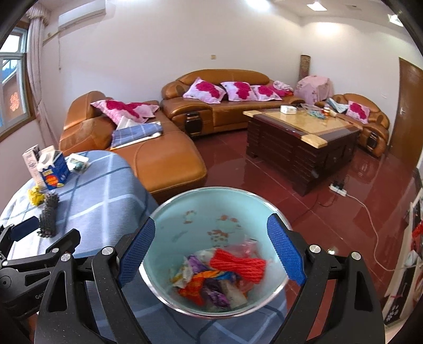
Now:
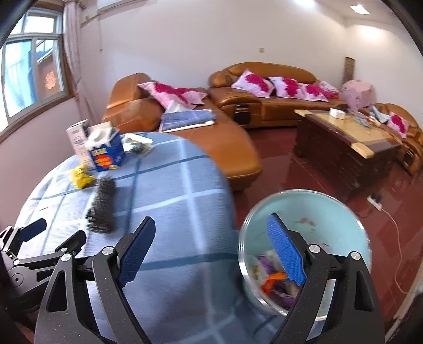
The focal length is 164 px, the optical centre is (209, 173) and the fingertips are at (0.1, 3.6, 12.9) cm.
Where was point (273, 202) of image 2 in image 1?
[179, 202]
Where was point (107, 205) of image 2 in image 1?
[50, 215]
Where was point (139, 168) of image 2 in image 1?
[77, 184]
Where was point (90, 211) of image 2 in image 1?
[38, 220]
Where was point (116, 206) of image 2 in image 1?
[58, 216]
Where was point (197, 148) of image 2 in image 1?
[122, 161]
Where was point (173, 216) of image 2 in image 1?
[91, 219]
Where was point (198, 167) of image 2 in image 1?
[117, 178]
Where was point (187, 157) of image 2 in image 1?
[112, 170]
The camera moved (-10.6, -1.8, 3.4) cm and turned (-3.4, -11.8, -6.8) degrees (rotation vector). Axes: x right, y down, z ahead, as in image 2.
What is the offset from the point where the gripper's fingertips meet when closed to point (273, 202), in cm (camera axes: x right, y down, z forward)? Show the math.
Match in image 1: (179, 202)
Lens distortion: too large to triangulate
Depth by eye ≈ 25.9 cm
Right of the camera ≈ 10.8 cm
Down from the camera ≈ 4.8 cm
Offset = (right, down, depth) - fingertips = (10.8, 4.8, 25.9) - (0.1, 3.6, 12.9) = (10.7, 1.2, 13.0) cm
Would the fingertips close on that exact spot? no
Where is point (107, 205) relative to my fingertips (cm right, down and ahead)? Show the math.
Match in image 1: (50, 215)
Lens distortion: too large to triangulate
Depth by eye ≈ 22.7 cm
Right of the camera ≈ -16.7 cm
Down from the camera ≈ 5.2 cm
Offset = (right, down, depth) - fingertips = (-16.7, 5.2, 22.7) - (0.1, 3.6, 12.9) = (-16.8, 1.6, 9.8) cm
Would the fingertips close on that exact spot? no
